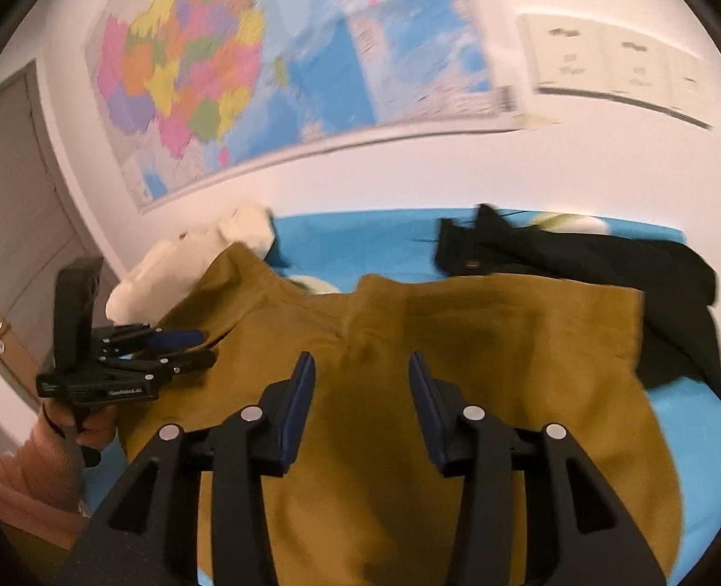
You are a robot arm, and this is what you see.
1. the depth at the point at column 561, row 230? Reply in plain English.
Its depth is about 0.237m.
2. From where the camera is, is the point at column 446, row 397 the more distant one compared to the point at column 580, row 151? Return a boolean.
False
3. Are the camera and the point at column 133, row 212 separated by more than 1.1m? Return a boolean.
False
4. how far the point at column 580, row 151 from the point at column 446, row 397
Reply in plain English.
Just about 0.320m.
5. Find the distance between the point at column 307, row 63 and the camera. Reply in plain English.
About 0.269m.
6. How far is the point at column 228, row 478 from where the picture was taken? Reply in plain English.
Maybe 0.050m.
